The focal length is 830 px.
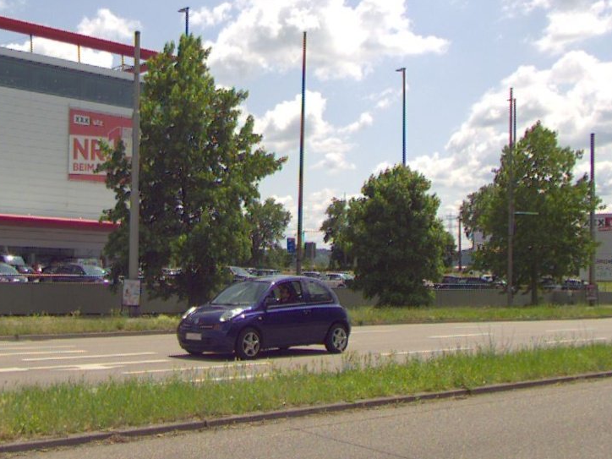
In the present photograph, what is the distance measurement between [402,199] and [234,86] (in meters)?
11.7

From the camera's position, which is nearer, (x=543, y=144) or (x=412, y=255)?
(x=412, y=255)

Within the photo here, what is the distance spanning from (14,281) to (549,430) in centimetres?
2805

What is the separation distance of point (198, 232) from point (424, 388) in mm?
21000

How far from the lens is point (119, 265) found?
3165 cm

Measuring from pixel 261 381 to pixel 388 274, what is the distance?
31.9 m

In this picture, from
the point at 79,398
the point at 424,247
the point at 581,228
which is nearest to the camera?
the point at 79,398

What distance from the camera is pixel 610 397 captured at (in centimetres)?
1001

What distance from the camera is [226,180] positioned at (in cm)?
3050

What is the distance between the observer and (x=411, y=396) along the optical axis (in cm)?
943

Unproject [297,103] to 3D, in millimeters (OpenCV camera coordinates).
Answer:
(-432, -5075, 35919)

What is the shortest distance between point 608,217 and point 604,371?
49.2 m

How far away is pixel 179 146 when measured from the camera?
3036 centimetres

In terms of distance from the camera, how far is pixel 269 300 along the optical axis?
16.0 m

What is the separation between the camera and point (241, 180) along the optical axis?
99.2ft

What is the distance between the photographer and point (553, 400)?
31.4ft

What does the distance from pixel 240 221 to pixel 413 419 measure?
2320 centimetres

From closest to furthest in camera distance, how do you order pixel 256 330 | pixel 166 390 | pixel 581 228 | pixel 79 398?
pixel 79 398
pixel 166 390
pixel 256 330
pixel 581 228

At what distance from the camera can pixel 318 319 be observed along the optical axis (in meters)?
16.8

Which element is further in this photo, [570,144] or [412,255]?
[570,144]

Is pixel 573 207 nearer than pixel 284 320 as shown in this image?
No

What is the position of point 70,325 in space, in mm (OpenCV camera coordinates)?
(-6241, 2479, 21495)

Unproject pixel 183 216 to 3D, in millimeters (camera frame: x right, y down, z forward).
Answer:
(-4787, -473, 32486)
